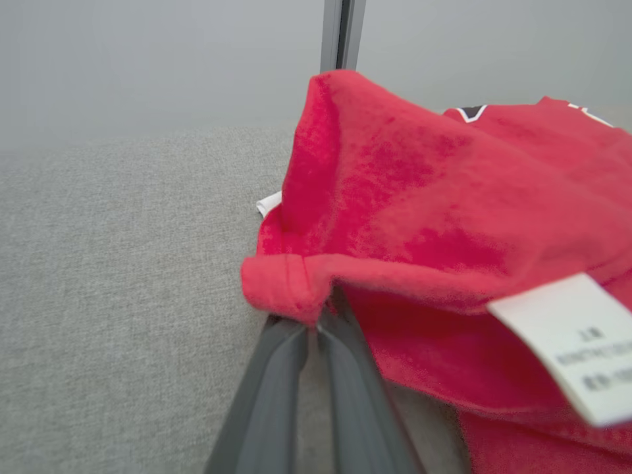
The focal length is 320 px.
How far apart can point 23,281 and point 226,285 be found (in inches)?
3.82

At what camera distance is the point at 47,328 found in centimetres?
13.0

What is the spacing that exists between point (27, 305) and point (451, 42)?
0.70 metres

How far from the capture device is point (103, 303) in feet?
0.46

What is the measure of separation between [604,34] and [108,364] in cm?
96.6

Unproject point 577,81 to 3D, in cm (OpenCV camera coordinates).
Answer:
(58.2, -34.7, 69.4)

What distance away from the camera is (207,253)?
16.5cm

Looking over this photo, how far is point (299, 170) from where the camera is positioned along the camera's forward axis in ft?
0.48

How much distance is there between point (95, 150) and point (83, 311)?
0.17 metres

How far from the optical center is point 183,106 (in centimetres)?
56.2

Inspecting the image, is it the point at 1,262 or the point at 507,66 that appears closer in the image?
the point at 1,262

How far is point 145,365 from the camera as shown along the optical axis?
12.1cm

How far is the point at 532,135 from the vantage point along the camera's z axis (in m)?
0.18

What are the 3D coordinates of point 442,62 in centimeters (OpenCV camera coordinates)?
(23.9, -32.9, 60.6)

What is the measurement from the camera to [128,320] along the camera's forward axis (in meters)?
0.14

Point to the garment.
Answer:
(456, 216)

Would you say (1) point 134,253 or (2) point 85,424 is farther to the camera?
(1) point 134,253
